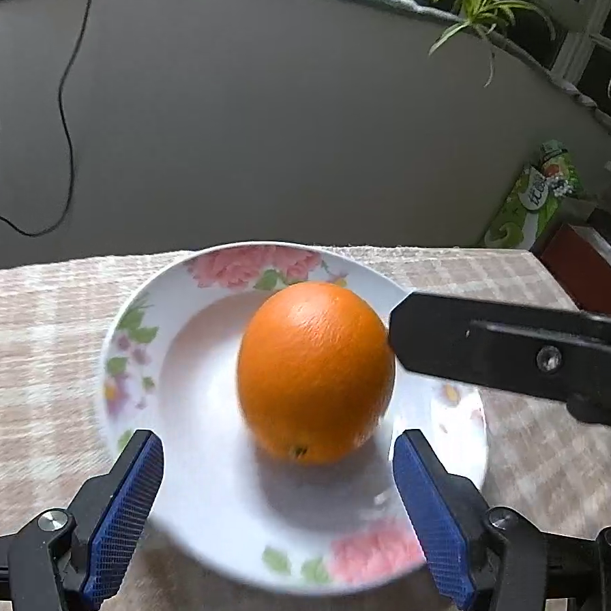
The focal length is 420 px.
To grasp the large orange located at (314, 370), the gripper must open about 0.06 metres.
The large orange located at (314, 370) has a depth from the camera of 0.14 metres.
